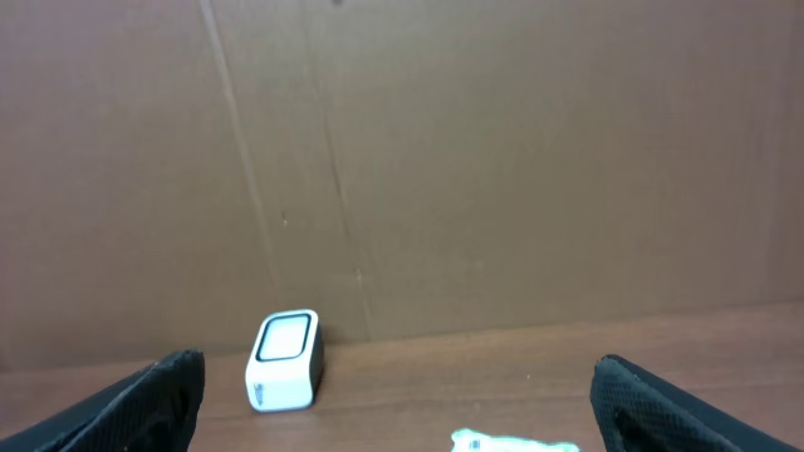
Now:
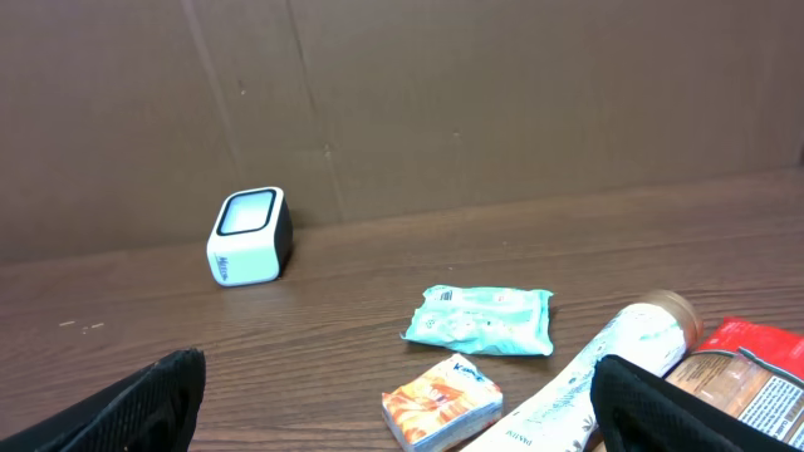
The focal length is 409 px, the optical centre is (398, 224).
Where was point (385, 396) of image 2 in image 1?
out of view
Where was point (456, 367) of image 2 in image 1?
out of view
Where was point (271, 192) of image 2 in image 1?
[307, 317]
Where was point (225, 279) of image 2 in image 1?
[261, 405]
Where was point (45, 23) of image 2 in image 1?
[124, 164]
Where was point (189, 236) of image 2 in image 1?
[224, 348]
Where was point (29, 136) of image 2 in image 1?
[93, 254]
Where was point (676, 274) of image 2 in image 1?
hidden
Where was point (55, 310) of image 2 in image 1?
hidden
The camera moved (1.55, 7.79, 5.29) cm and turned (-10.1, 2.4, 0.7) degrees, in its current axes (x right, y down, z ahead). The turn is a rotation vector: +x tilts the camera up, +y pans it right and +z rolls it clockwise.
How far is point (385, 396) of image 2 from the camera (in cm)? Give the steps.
In image 1: out of view, so can't triangulate
Depth ~ 29.6 cm
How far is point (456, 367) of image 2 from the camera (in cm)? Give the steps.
In image 1: out of view, so can't triangulate
Depth ~ 30.4 cm
